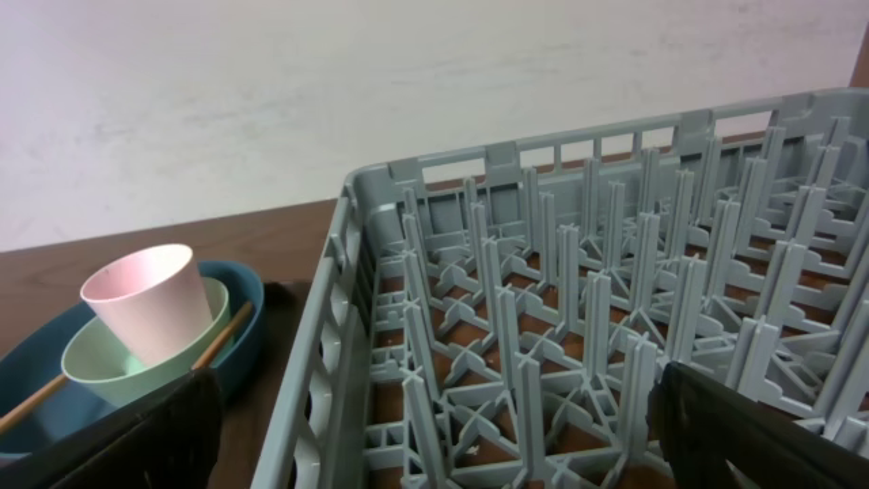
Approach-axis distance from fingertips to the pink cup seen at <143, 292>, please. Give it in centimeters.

18.8

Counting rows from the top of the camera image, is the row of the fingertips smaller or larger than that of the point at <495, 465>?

smaller

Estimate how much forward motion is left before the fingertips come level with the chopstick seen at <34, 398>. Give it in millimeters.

149

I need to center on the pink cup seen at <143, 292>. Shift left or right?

left

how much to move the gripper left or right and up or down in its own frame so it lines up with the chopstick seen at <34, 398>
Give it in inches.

10.5 left, then 5.7 down

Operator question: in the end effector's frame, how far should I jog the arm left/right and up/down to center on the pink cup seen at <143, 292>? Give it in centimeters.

20.0 left, then 8.6 down

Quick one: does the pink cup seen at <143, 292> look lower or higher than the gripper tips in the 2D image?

higher

